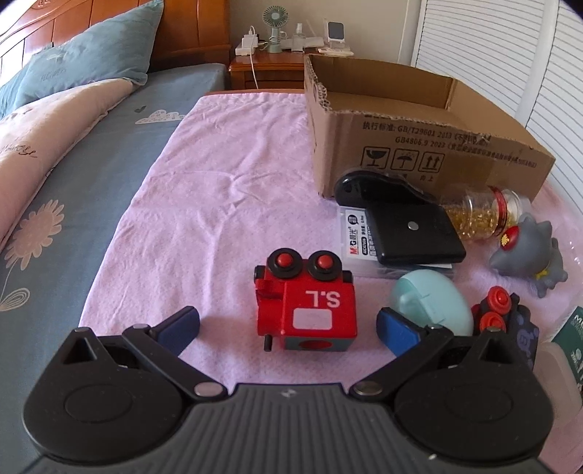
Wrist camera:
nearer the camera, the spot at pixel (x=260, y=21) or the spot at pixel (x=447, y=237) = the spot at pixel (x=447, y=237)
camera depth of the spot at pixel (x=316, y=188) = 9 inches
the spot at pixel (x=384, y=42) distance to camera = 38 inches
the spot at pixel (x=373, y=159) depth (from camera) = 7 inches
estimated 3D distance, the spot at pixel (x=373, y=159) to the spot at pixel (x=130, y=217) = 8 inches
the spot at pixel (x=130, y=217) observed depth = 8 inches
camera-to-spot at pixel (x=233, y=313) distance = 6 inches
